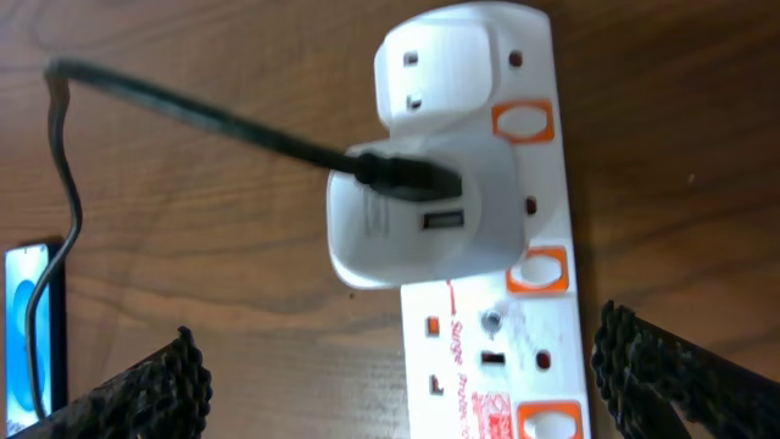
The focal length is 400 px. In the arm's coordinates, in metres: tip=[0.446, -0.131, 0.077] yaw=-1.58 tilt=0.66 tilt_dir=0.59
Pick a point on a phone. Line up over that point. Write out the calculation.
Phone: pixel (28, 257)
Spot straight below the gripper: (450, 324)
Error right in the image: about -0.352 m
Error up in the image: about 0.023 m
Image right, in the arm's axes = (cos(yaw), sin(yaw)) = (cos(-1.58), sin(-1.58)) = (-0.009, -1.000)
Image up, in the arm's axes = (-sin(yaw), cos(yaw)) = (1.000, -0.009)
Move = error right * image right + error up * image up = -0.352 * (-0.009, -1.000) + 0.023 * (1.000, -0.009) = (0.026, 0.352) m
Target = tip + move = (0.446, -0.131) + (0.026, 0.352) = (0.472, 0.221) m
Distance to move = sqrt(0.026^2 + 0.352^2) = 0.353 m
Lined up to begin with (within 0.02 m)? 0.353 >= 0.02, so no
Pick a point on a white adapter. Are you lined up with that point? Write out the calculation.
White adapter: pixel (402, 243)
Spot straight below the gripper: (450, 324)
Error right in the image: about -0.006 m
Error up in the image: about 0.030 m
Image right, in the arm's axes = (cos(yaw), sin(yaw)) = (cos(-1.58), sin(-1.58)) = (-0.009, -1.000)
Image up, in the arm's axes = (-sin(yaw), cos(yaw)) = (1.000, -0.009)
Move = error right * image right + error up * image up = -0.006 * (-0.009, -1.000) + 0.030 * (1.000, -0.009) = (0.030, 0.006) m
Target = tip + move = (0.446, -0.131) + (0.030, 0.006) = (0.476, -0.125) m
Distance to move = sqrt(0.030^2 + 0.006^2) = 0.031 m
Lined up (within 0.02 m)? 0.031 >= 0.02, so no
